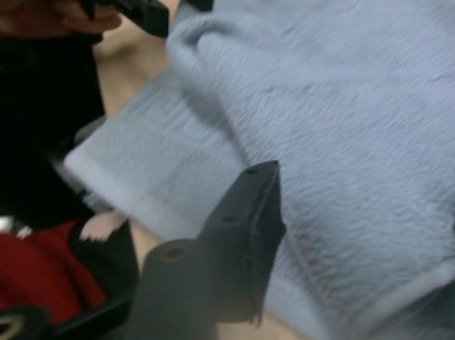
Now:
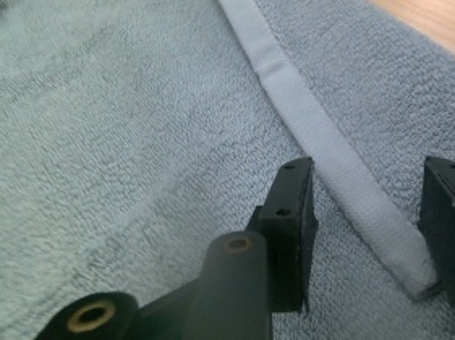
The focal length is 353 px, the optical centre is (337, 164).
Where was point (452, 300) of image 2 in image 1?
on the gripper
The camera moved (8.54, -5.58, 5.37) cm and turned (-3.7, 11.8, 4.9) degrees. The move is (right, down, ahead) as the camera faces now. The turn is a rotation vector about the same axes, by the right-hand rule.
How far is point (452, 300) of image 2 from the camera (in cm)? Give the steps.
In image 1: it moves with the camera, so can't triangulate
Estimated depth ≈ 7.8 cm
